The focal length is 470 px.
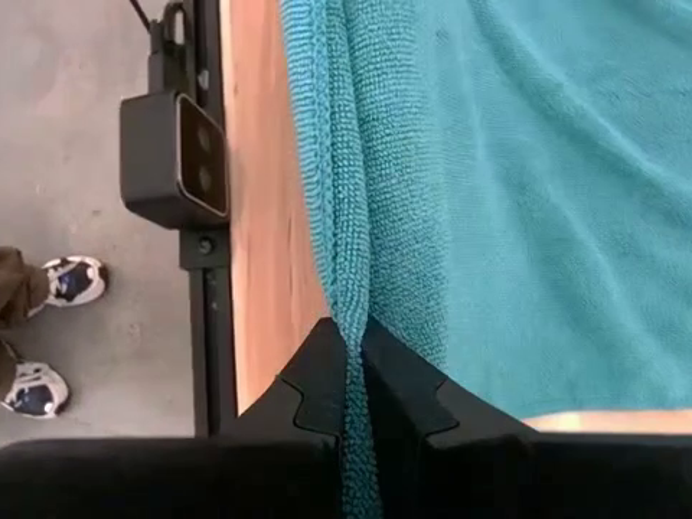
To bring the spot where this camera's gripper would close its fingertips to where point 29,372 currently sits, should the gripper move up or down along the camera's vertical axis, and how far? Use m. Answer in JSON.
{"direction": "down", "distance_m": 0.243}

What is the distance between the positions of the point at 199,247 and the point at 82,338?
1.04 m

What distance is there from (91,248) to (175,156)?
106.9 centimetres

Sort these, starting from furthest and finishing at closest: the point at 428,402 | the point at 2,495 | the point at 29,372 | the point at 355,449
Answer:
the point at 29,372, the point at 355,449, the point at 428,402, the point at 2,495

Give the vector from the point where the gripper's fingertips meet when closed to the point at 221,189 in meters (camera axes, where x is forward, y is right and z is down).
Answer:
(0.091, -0.056, -0.050)

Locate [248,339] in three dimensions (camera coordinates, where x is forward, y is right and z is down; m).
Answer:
(0.214, -0.045, 0.037)

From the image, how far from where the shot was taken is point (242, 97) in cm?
23.5

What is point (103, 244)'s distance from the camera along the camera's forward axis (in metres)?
1.08

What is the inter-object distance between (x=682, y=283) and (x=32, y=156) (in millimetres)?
1342

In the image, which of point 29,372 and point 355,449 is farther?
point 29,372

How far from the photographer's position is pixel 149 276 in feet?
3.49

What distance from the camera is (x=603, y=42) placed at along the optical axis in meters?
0.22

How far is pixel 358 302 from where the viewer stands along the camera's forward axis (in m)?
0.10

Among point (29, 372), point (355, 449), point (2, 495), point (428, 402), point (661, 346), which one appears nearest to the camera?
point (2, 495)

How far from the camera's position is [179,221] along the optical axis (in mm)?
193

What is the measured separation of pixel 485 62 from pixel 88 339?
112.3cm

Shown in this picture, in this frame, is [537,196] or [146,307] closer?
[537,196]

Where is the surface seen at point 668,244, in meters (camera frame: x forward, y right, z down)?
(0.204, 0.134, -0.006)

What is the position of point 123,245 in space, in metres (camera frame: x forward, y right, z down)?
(1.078, -0.534, -0.033)

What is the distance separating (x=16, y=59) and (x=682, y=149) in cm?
147.1

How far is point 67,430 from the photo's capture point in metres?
1.04

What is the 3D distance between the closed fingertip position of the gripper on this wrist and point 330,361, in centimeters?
3.0

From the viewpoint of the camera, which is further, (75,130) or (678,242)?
(75,130)

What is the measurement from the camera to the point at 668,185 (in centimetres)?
20.2

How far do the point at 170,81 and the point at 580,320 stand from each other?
20.6cm

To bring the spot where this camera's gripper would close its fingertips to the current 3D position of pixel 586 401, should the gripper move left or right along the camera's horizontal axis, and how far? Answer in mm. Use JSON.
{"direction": "right", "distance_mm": 95}

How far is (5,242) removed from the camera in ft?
3.62
